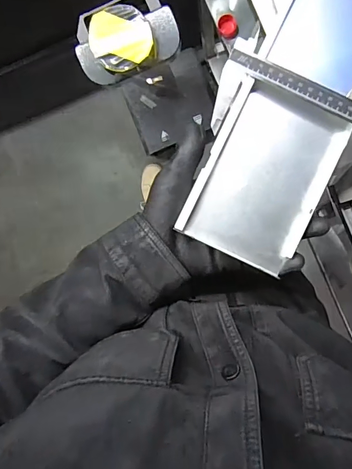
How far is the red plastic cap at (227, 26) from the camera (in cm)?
72.7
